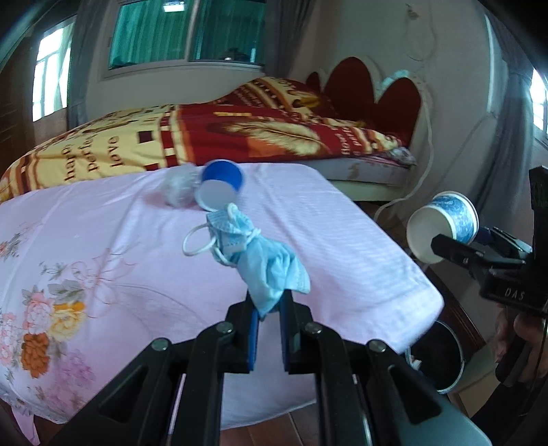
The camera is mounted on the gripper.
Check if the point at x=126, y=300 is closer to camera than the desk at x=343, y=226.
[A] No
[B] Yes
B
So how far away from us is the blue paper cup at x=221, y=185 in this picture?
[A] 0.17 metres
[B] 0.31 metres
B
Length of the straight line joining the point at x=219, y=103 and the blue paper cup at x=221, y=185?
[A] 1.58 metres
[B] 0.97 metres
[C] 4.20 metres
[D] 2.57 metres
A
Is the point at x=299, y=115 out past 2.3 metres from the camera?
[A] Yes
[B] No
B
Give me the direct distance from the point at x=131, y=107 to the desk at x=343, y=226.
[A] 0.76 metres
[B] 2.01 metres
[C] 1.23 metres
B
